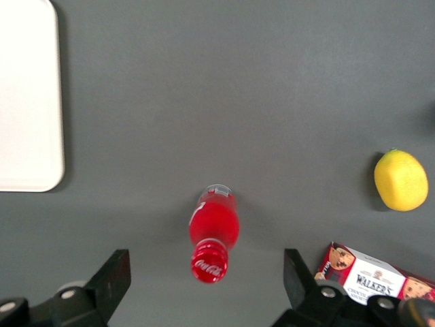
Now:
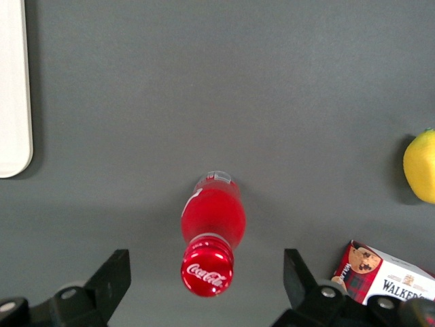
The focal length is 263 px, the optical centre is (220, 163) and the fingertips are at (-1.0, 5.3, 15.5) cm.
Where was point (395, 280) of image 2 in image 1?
[367, 275]
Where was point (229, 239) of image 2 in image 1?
[225, 242]
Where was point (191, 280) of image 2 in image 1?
[197, 272]
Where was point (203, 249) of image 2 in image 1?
[206, 250]
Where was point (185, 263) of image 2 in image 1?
[194, 259]
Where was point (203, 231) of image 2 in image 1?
[206, 236]
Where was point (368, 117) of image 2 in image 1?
[344, 138]
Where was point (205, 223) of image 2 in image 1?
[208, 230]
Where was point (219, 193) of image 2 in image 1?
[219, 206]
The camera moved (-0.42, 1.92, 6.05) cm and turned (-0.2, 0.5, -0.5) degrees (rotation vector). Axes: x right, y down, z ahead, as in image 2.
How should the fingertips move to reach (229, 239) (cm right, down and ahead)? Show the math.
In image 1: (225, 242)
Lens distortion: small
Corrected for the turn = (225, 242) rotated by (0.2, -0.5, 0.5) degrees = (222, 241)
Parallax in x = 222 - 229 = -7 px, too small to triangulate
Depth by eye ≈ 17.4 cm
Right of the camera = (x - centre x) × depth / focal length = (229 - 220) × 17.4 / 263 = 0.6 cm
Down from the camera = (y - centre y) × depth / focal length = (239 - 163) × 17.4 / 263 = 5.0 cm
Offset = (right, down, depth) - fingertips = (0.6, 5.0, 17.4) - (-1.0, 5.3, 15.5) = (1.6, -0.3, 1.9) cm
Between the fingers? no
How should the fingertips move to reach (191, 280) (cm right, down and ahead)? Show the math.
In image 1: (197, 272)
Lens distortion: small
Corrected for the turn = (197, 272) rotated by (0.2, -0.5, 0.5) degrees = (194, 271)
Parallax in y = 271 - 280 = -9 px, too small to triangulate
Depth by eye ≈ 14.5 cm
Right of the camera = (x - centre x) × depth / focal length = (191 - 220) × 14.5 / 263 = -1.6 cm
Down from the camera = (y - centre y) × depth / focal length = (280 - 163) × 14.5 / 263 = 6.5 cm
Offset = (right, down, depth) - fingertips = (-1.6, 6.5, 14.5) - (-1.0, 5.3, 15.5) = (-0.6, 1.2, -1.0) cm
Between the fingers? yes
